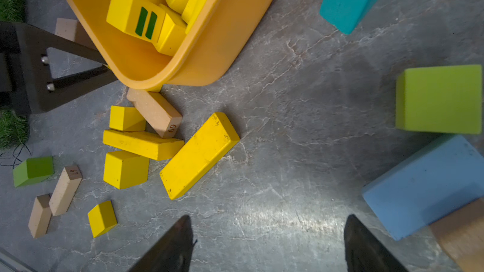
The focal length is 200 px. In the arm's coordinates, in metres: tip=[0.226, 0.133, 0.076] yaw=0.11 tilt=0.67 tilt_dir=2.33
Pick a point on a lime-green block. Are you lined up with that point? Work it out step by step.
Lime-green block: at (438, 93)
Where the gripper would land if lowered straight down: (303, 190)
Error right in the picture ~ 0.074 m
Error up in the picture ~ 0.060 m
Picture right, in the arm's axes = (cos(yaw), sin(yaw)) = (cos(0.11), sin(0.11)) = (0.994, 0.110)
Picture up, in the arm's axes = (-sin(yaw), cos(yaw)) = (-0.110, 0.994)
Move = error right * picture right + error up * picture up = 0.074 * (0.994, 0.110) + 0.060 * (-0.110, 0.994) = (0.067, 0.068) m
New position = tip + move = (0.226, 0.133) + (0.067, 0.068) = (0.293, 0.201) m
Distance to move = sqrt(0.067**2 + 0.068**2) = 0.095 m
Lined up (within 0.02 m)? 0.095 >= 0.02, so no
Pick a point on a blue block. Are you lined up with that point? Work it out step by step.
Blue block: at (446, 175)
Where the gripper would land if lowered straight down: (303, 190)
Error right in the picture ~ 0.081 m
Error up in the picture ~ 0.021 m
Picture right, in the arm's axes = (cos(yaw), sin(yaw)) = (cos(0.11), sin(0.11)) = (0.994, 0.110)
Picture up, in the arm's axes = (-sin(yaw), cos(yaw)) = (-0.110, 0.994)
Move = error right * picture right + error up * picture up = 0.081 * (0.994, 0.110) + 0.021 * (-0.110, 0.994) = (0.078, 0.030) m
New position = tip + move = (0.226, 0.133) + (0.078, 0.030) = (0.304, 0.163) m
Distance to move = sqrt(0.078**2 + 0.030**2) = 0.084 m
Lined up (within 0.02 m)? 0.084 >= 0.02, so no
